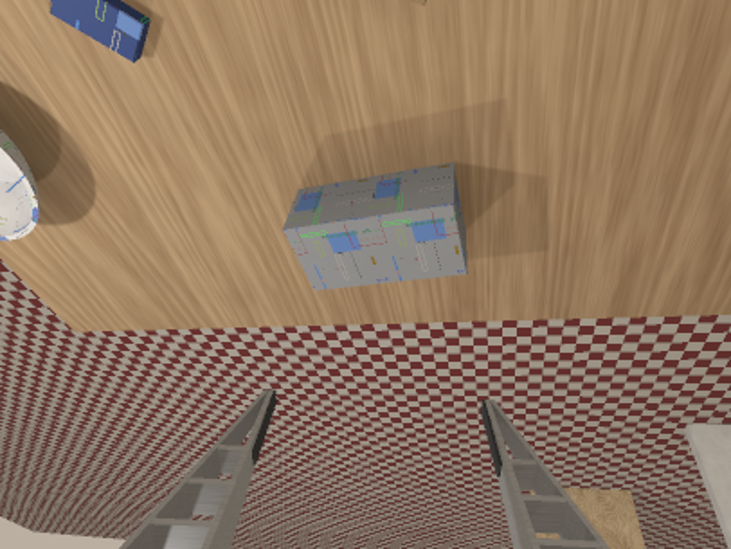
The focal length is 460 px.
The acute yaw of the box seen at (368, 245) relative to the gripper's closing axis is 17°.
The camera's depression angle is 44°.
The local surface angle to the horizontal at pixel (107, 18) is 0°.
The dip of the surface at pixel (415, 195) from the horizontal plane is 90°.
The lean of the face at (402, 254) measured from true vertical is 90°.
